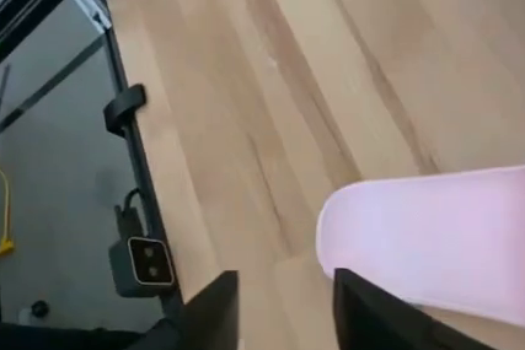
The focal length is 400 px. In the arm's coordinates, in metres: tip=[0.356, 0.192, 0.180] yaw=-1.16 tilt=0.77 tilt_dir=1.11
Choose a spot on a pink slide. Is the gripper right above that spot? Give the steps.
Pink slide: at (503, 245)
Spot straight below the gripper: (409, 294)
Error right in the picture: about 0.056 m
Error up in the picture: about 0.027 m
Picture right, in the arm's axes = (cos(yaw), sin(yaw)) = (cos(-1.16), sin(-1.16)) = (0.399, -0.917)
Picture up, in the arm's axes = (-sin(yaw), cos(yaw)) = (0.917, 0.399)
Move = error right * picture right + error up * picture up = 0.056 * (0.399, -0.917) + 0.027 * (0.917, 0.399) = (0.047, -0.041) m
Goal = tip + move = (0.356, 0.192) + (0.047, -0.041) = (0.403, 0.151) m
Distance to move = sqrt(0.047^2 + (-0.041)^2) = 0.062 m
Lined up (within 0.02 m)? 0.062 >= 0.02, so no
